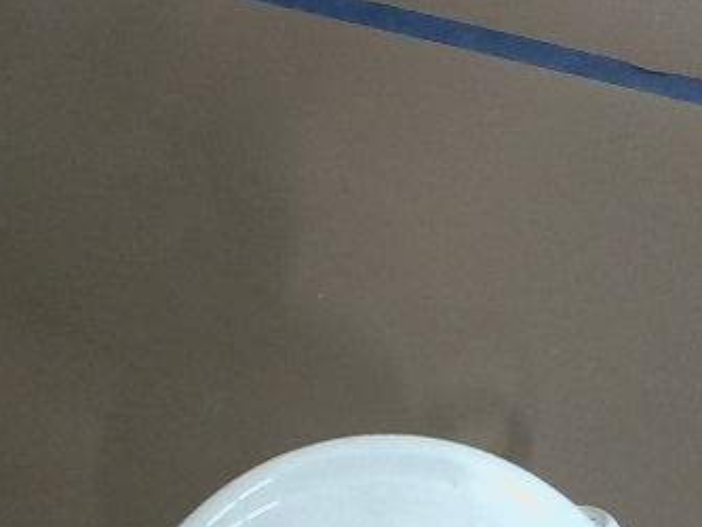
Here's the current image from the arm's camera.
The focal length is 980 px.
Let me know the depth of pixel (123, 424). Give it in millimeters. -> 359 mm
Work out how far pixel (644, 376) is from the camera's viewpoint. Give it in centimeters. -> 36.8 cm
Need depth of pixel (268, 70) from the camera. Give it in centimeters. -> 36.4 cm
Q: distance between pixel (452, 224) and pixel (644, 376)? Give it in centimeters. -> 9.1 cm
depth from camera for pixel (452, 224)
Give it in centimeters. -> 36.6 cm
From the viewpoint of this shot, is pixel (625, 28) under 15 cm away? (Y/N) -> N
